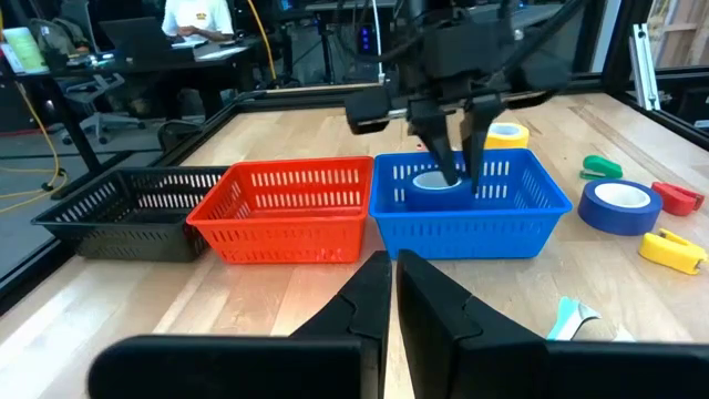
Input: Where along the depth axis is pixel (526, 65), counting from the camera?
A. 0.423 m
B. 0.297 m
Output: B
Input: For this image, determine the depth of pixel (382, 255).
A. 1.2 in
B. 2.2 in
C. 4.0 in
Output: C
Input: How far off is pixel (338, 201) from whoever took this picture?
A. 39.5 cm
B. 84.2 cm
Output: A
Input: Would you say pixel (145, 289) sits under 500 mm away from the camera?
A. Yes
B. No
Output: A
